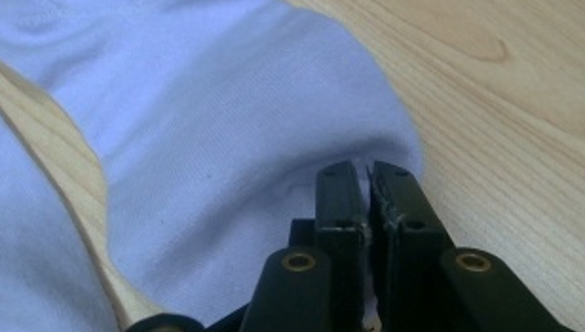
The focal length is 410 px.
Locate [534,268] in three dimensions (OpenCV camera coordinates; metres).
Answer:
(0.079, 0.034, 0.129)

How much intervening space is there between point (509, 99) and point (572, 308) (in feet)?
0.243

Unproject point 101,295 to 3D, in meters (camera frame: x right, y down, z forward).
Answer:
(-0.056, 0.038, 0.124)

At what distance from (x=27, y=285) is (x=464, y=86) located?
151 mm

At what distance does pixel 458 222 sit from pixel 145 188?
0.317ft

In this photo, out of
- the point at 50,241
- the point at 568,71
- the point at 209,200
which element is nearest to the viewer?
the point at 209,200

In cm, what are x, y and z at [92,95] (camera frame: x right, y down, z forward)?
(-6.0, -2.1, 13.0)

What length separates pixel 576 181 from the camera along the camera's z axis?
0.137m

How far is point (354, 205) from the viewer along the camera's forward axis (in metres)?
0.083

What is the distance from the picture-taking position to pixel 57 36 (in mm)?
135

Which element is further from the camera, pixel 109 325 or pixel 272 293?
pixel 109 325

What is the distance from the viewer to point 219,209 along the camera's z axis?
0.336 ft

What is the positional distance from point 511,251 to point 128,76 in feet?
0.441

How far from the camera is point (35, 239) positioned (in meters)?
0.123

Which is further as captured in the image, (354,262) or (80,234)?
(80,234)

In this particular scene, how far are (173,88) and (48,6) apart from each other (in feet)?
0.174

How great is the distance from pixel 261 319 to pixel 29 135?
0.391ft

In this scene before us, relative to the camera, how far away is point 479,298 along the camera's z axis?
0.196 feet

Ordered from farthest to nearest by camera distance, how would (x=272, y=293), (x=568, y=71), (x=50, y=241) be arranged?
(x=568, y=71) > (x=50, y=241) > (x=272, y=293)

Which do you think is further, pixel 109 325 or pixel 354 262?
pixel 109 325

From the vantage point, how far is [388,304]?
0.252 feet

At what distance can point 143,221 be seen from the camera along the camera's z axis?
0.105 metres

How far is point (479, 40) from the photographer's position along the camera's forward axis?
15.2 cm
